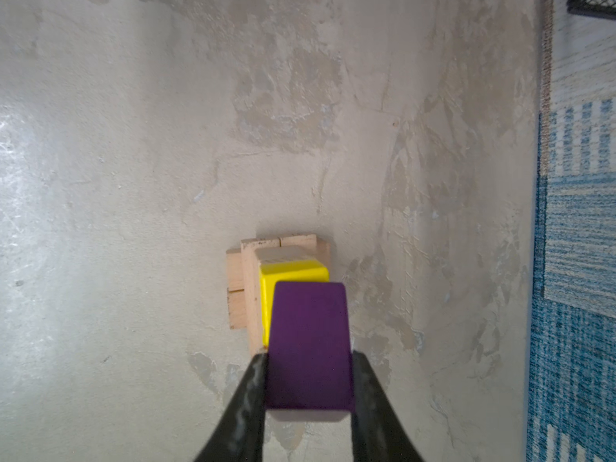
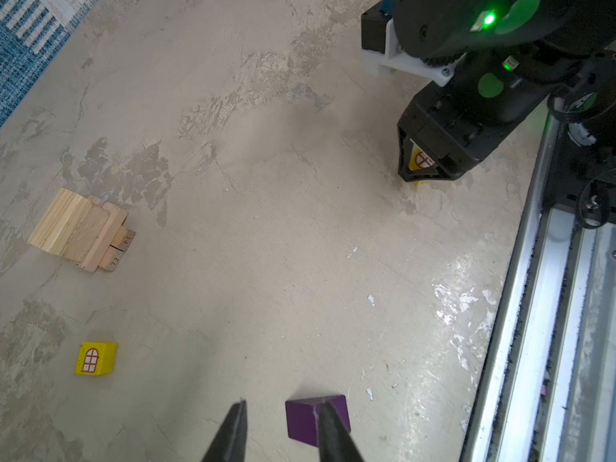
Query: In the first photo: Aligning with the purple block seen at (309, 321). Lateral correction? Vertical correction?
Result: right 0.2 cm; up 1.4 cm
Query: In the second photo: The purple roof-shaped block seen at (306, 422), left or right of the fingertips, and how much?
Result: right 2.2 cm
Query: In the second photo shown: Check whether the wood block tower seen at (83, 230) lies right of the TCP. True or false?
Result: false
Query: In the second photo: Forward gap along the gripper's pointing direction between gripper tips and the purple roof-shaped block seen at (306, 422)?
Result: about 8.5 cm
